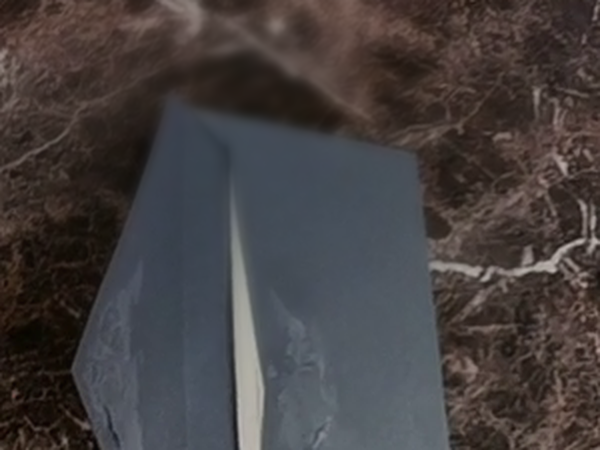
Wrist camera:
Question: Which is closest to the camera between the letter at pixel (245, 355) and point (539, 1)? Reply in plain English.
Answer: The letter at pixel (245, 355) is closer to the camera.

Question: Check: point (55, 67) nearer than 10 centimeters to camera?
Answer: No

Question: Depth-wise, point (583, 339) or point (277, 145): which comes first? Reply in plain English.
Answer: Pretty sure it's point (277, 145).

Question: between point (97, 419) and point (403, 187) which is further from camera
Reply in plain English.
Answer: Farther: point (403, 187)

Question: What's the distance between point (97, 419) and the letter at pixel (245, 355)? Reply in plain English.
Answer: Estimated: 7.0 centimeters.

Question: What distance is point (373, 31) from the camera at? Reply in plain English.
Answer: It's 33.9 centimeters away.

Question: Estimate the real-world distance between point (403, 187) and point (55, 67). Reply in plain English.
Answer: roughly 15.7 centimeters

